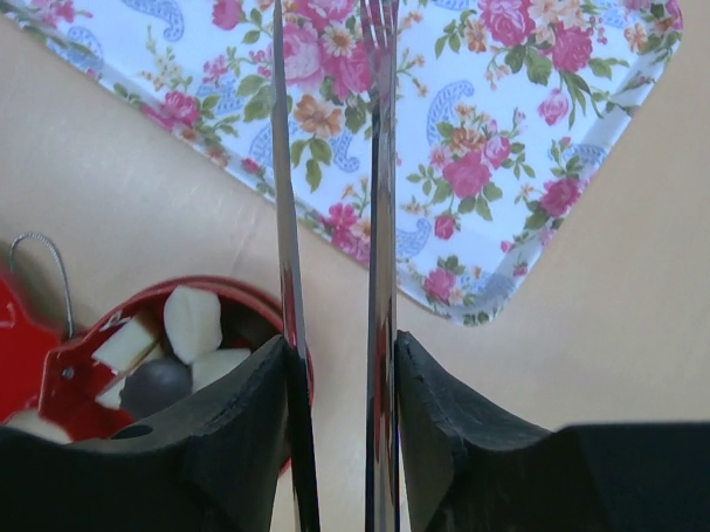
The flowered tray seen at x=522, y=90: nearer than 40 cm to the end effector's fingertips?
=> yes
